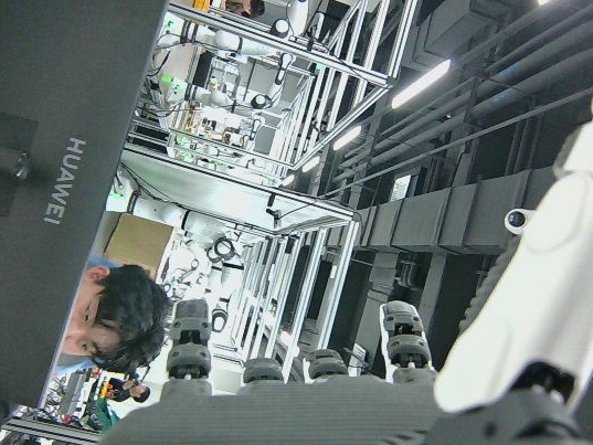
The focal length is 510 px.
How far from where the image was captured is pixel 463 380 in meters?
0.092

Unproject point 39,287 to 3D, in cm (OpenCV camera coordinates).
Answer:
(-29.9, 7.6, 58.7)

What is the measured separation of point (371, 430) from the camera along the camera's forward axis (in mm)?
102

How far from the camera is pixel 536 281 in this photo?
89mm

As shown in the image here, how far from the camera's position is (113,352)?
873 mm

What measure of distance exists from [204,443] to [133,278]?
2.821 ft

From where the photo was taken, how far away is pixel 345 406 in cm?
10.9

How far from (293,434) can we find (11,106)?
0.636 meters

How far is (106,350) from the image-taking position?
0.866 meters

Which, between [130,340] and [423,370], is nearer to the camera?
[423,370]

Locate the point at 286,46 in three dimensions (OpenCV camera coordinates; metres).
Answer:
(-0.042, -0.740, 2.172)

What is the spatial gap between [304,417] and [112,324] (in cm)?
83.3

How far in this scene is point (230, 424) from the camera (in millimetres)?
102

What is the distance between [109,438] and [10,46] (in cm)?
65.9

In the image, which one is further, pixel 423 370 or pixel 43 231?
pixel 43 231

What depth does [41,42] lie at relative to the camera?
2.043ft

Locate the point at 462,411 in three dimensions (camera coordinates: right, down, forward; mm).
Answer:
(29, 34, 91)

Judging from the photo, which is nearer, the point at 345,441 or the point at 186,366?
the point at 345,441

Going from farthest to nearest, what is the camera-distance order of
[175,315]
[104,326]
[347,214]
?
1. [347,214]
2. [104,326]
3. [175,315]

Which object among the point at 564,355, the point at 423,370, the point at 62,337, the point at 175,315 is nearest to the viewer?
the point at 564,355

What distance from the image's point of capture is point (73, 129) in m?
0.608

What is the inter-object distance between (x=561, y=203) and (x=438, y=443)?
1.90 inches
